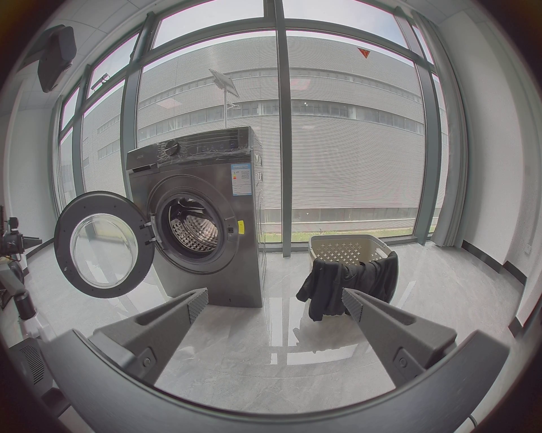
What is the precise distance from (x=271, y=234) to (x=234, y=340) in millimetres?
847

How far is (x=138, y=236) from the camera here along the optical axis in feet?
1.599

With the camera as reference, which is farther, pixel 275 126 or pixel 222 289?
pixel 275 126

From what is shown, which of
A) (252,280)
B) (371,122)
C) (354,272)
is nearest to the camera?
(354,272)

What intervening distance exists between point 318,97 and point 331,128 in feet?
0.879

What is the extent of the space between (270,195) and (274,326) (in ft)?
2.871

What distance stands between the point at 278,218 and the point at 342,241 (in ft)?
1.886

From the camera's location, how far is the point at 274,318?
0.640 metres

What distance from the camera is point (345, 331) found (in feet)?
1.708

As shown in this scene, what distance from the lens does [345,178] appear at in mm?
1097

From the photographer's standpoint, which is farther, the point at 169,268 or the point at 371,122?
the point at 371,122

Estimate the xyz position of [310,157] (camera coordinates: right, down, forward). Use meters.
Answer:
(0.306, -0.457, 1.056)

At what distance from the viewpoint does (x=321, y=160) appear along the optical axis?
106.1 cm

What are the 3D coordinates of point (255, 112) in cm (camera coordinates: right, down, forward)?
(-11.6, -79.2, 96.1)

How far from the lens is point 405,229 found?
48.40 inches

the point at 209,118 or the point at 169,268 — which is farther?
the point at 209,118

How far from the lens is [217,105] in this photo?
0.945m

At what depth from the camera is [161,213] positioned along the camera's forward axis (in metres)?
0.535

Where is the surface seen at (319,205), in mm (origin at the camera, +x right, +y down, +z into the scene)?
(402, -93, 1175)

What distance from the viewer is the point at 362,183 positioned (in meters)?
1.107

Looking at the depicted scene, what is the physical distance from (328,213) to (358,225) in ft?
1.107

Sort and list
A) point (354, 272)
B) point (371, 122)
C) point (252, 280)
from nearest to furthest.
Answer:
1. point (354, 272)
2. point (252, 280)
3. point (371, 122)

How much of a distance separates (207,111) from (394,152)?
163.5 cm
